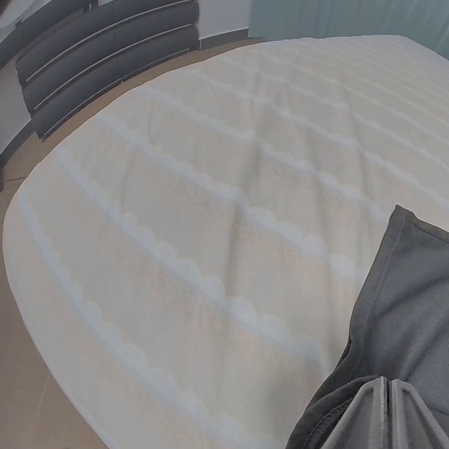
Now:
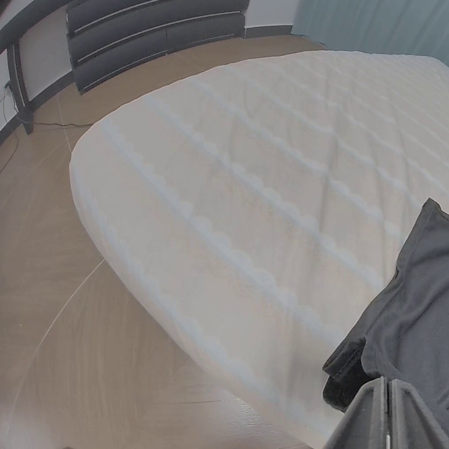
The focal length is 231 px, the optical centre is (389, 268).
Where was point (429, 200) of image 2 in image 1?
[397, 210]
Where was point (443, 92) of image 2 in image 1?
[412, 67]
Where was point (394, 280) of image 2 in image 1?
[348, 353]
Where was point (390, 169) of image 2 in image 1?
[338, 172]
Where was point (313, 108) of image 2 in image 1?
[234, 111]
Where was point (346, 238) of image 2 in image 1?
[269, 298]
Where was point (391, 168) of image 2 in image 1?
[340, 170]
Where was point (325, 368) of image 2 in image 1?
out of view
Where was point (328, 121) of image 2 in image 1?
[251, 124]
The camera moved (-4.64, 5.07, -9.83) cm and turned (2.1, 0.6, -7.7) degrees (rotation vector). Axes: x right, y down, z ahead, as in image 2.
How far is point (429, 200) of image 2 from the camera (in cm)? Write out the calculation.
Same point in image 1: (397, 210)
Lens distortion: small
With the camera's turn undone = (397, 210) rotated by (-2.1, -0.6, 7.7) degrees = (402, 220)
Parallax in x = 402 − 429 = -27 px
Pixels from centre = 402 − 389 = 13 px
Depth = (focal length × move right − pixels from centre × move ahead) / parallax = (231 × (-4.64) − 13 × (-9.83)) / (-27) = (-1071.84 − (-127.79)) / (-27) = -944.05 / (-27) = 35.0 cm
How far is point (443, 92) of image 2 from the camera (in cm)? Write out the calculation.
Same point in image 1: (412, 67)
Lens distortion: too large to triangulate
Depth ≈ 67.8 cm
